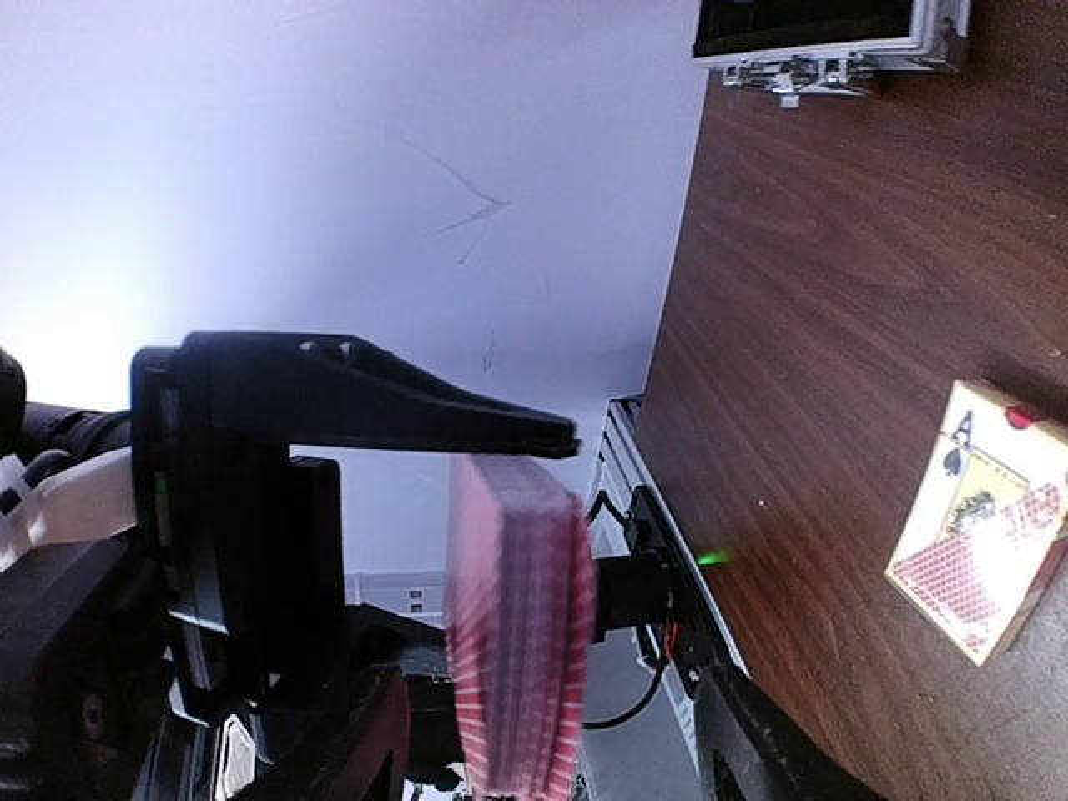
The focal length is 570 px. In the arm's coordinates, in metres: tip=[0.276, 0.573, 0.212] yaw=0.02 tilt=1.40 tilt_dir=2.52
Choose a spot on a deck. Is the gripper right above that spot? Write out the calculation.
Deck: pixel (519, 618)
Spot straight below the gripper: (551, 699)
Offset right in the image: about 0.013 m (as if seen from straight overhead; perspective puts the point's pixel left of the landing spot)
Offset up in the image: about 0.018 m
Image right, in the arm's axes = (cos(yaw), sin(yaw)) = (cos(0.02), sin(0.02)) = (1.000, 0.020)
Image up, in the arm's axes = (-sin(yaw), cos(yaw)) = (-0.020, 1.000)
Move = offset right * image right + offset up * image up = 0.013 * (1.000, 0.020) + 0.018 * (-0.020, 1.000) = (0.013, 0.018) m
Goal = tip + move = (0.276, 0.573) + (0.013, 0.018) = (0.289, 0.591) m
Distance to move = sqrt(0.013^2 + 0.018^2) = 0.022 m
Lined up (within 0.02 m)? 0.022 >= 0.02, so no
